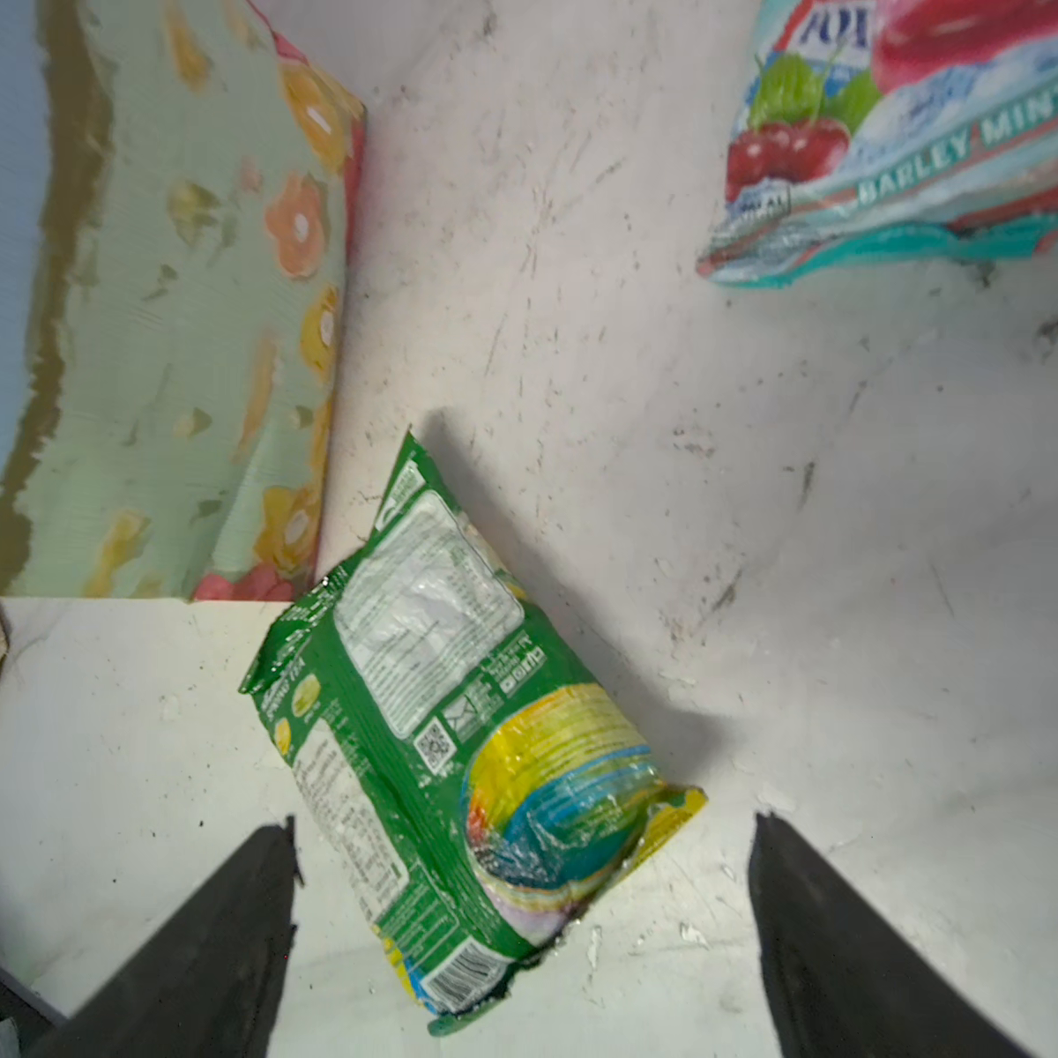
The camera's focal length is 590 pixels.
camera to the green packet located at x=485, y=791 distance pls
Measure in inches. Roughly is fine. 7 inches.
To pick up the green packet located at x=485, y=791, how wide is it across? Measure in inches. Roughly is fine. 6 inches.
